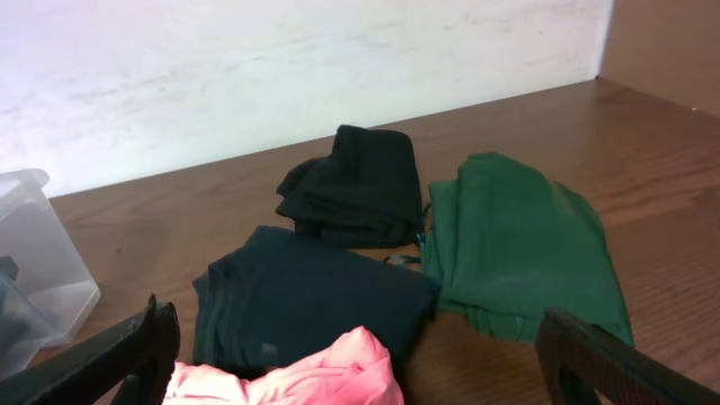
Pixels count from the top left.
what's the camera-frame offset from the dark green garment located at (515, 257) to the pink garment located at (341, 376) (left/right, up/down, forward/back)? Roughly is fine.
Answer: Left: 123 mm, down: 59 mm, back: 56 mm.
relative to the pink garment located at (341, 376), is the container located at (48, 287) down or up in the photo
Answer: Up.
If the container located at (48, 287) were picked up and set down at the pink garment located at (341, 376), which way would it have moved across the image: left or right?
Answer: Right.
